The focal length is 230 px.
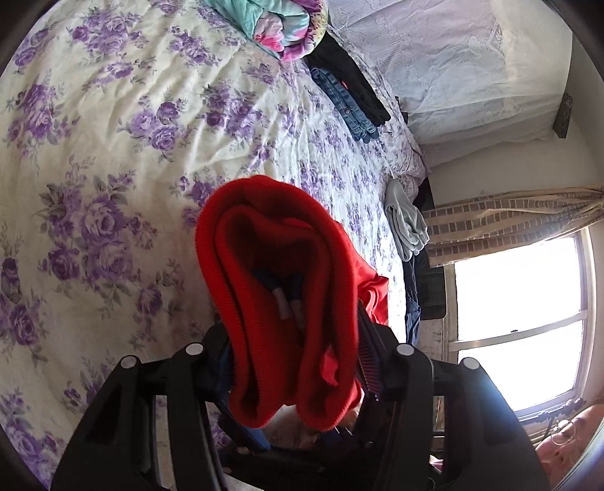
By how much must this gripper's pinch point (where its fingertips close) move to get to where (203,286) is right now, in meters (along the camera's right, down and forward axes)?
(-0.066, -0.008, 0.018)

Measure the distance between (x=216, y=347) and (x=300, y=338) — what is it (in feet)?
0.11

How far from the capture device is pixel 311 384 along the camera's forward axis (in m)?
0.08

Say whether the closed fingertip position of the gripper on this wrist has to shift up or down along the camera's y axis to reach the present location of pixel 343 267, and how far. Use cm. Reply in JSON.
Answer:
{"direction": "up", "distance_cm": 2.8}

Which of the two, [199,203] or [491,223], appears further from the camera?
[491,223]

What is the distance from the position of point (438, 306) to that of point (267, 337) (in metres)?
1.26

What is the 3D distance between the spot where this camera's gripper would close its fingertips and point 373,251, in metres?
0.42

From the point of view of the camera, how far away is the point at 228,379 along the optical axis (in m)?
0.07

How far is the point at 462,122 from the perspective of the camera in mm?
736

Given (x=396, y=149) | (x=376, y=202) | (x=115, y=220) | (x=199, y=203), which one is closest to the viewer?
(x=115, y=220)

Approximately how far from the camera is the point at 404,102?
71.8 centimetres

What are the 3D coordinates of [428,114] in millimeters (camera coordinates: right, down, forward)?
(532, -553, 733)

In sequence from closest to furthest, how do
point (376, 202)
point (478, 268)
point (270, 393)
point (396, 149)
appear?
point (270, 393)
point (376, 202)
point (396, 149)
point (478, 268)

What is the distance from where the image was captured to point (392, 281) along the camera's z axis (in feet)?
2.13

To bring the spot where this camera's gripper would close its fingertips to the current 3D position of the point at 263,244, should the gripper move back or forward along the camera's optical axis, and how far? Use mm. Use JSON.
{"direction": "back", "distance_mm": 38}

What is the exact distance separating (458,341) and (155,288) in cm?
138.3

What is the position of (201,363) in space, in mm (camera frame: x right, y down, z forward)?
(-36, 42, 71)

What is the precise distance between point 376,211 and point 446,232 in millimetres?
625

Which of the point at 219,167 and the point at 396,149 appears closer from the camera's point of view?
the point at 219,167

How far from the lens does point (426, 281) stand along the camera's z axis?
1.11 m

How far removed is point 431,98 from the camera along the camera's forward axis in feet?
2.10

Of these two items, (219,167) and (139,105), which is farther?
(219,167)

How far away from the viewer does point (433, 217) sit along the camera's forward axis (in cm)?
98.6

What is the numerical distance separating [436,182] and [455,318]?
0.78 metres

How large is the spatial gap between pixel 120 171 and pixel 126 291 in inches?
2.81

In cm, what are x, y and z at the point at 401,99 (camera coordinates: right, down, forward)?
(39.6, -57.8, 70.6)

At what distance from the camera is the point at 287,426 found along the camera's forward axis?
7.27 inches
